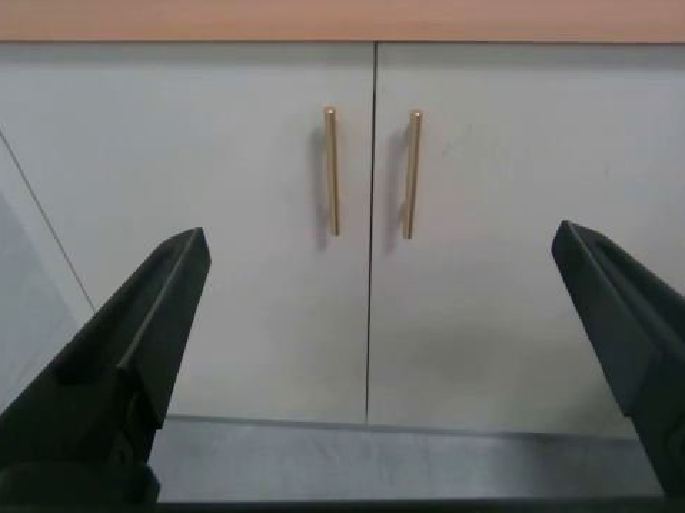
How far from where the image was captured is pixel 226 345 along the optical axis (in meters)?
0.700

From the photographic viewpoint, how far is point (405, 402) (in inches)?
30.85

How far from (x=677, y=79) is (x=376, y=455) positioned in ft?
2.504

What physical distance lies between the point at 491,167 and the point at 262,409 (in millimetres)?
575

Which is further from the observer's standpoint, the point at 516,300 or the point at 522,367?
the point at 522,367

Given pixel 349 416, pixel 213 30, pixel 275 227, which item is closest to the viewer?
pixel 213 30

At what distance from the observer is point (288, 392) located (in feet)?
2.554

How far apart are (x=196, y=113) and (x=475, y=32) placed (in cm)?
26.9

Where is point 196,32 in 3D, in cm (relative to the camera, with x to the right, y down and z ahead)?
(-12.5, -19.3, 39.8)

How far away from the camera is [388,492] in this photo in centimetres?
83.5

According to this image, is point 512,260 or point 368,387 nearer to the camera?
point 512,260

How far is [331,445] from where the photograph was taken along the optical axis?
901 mm

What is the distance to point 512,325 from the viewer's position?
0.643 metres

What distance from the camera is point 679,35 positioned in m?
0.379

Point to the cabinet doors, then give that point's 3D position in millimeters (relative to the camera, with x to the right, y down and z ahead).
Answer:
(372, 213), at (34, -48, 528)

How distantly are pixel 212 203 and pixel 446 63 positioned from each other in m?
0.291

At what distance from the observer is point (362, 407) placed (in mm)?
799

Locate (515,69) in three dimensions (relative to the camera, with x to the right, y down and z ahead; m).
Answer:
(0.155, -0.167, 0.411)
